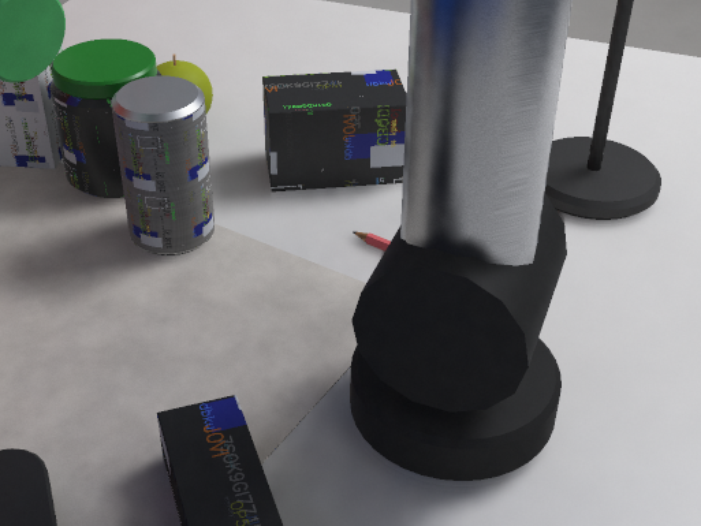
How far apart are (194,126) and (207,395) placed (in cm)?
19.4

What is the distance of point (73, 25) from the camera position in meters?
1.10

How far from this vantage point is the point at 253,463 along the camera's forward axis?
0.55m

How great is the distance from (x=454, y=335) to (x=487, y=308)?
28 mm

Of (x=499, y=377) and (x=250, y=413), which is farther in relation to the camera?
(x=250, y=413)

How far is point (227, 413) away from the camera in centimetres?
58.3

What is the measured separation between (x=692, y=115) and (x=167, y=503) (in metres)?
0.64

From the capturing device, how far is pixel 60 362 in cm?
67.0

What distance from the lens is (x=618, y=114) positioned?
3.144 ft

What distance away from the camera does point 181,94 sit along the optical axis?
0.72m

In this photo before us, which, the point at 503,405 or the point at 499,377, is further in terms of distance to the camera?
the point at 503,405

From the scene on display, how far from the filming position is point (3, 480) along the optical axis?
0.58 meters

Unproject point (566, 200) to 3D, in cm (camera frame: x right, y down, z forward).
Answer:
(17.4, -5.1, 81.2)

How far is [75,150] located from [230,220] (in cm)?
13.5

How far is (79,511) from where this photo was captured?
1.879 feet

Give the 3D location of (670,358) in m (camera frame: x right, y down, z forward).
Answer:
(0.217, 0.065, 0.684)
